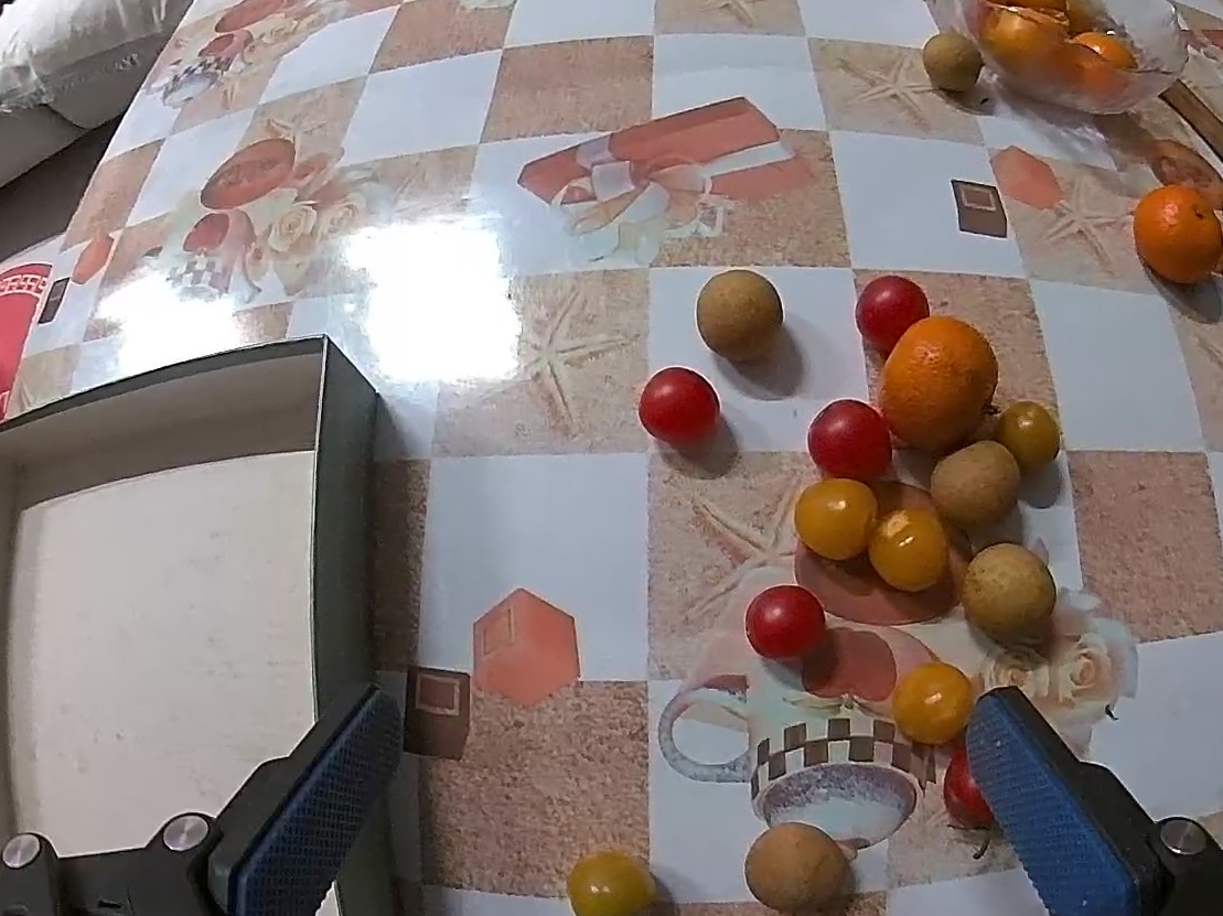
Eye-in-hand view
Query: So the gripper opens to 0.94 centimetres. Is the red tomato @ (848, 433) too wide for it?
A. No B. Yes
Result: B
Query: Does the yellow tomato @ (836, 513) have a width smaller than 1 centimetre?
A. Yes B. No
Result: B
Query: How should the yellow tomato @ (836, 513) be displaced, using the camera's left/right, up/down and forward/back directions, so that it sits where the red tomato @ (848, 433) is?
A. right 0.4 centimetres; down 2.1 centimetres; forward 0.4 centimetres B. right 0.4 centimetres; up 2.1 centimetres; forward 0.4 centimetres
Result: B
